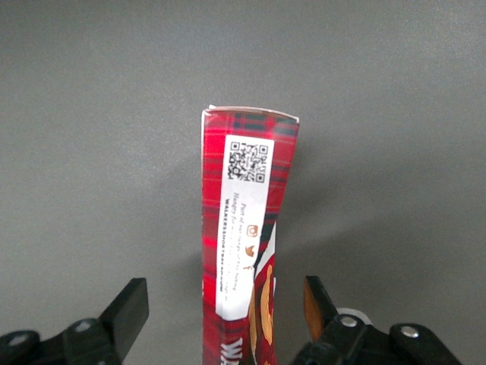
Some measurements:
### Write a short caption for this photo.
Red tartan box between gripper fingers

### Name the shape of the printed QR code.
Square

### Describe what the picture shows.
A red tartan box with a white label and a QR code lies on a plain grey surface, with black gripper fingers on either side of it.

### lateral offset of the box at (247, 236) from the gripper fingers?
Right 13 mm.

